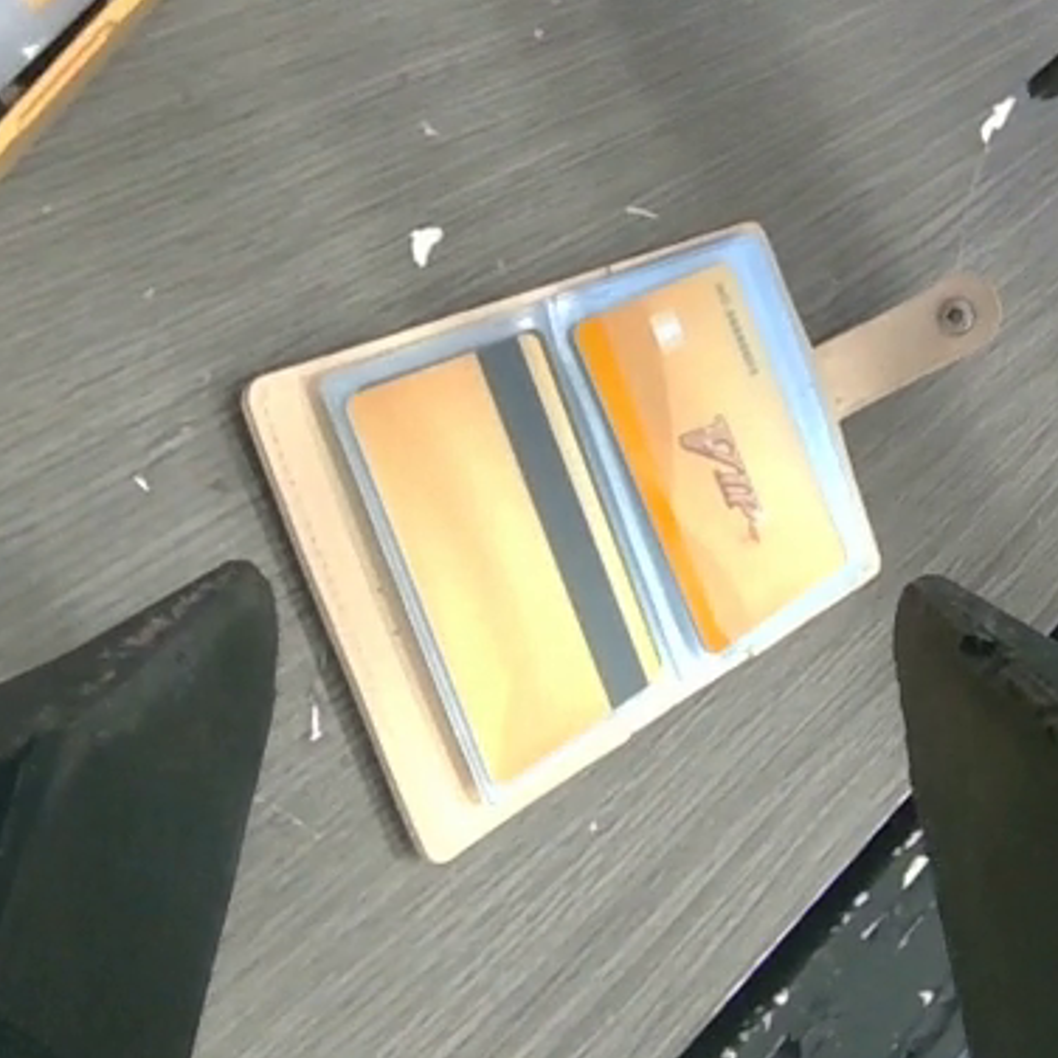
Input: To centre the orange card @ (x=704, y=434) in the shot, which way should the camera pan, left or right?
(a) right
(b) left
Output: a
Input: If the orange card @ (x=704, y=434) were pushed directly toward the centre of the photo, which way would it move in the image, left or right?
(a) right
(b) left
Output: b
